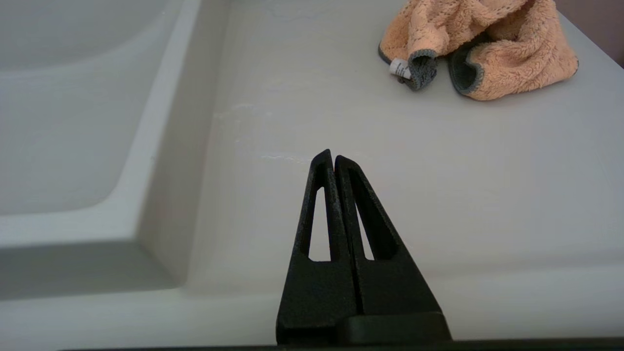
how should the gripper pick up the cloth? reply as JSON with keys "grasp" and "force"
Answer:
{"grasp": "pinch a raised fold from above", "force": "light to moderate, it is soft and won't break"}
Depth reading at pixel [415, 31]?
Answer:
Approximately 25.1 cm
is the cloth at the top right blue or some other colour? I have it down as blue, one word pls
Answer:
Orange
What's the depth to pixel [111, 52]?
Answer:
Approximately 33.5 cm
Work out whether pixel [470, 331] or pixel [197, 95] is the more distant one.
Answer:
Pixel [197, 95]
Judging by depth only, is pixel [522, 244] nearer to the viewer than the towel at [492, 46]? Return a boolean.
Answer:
True
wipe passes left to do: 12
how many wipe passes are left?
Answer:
There are 12 wipe passes left to do.
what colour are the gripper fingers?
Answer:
Black
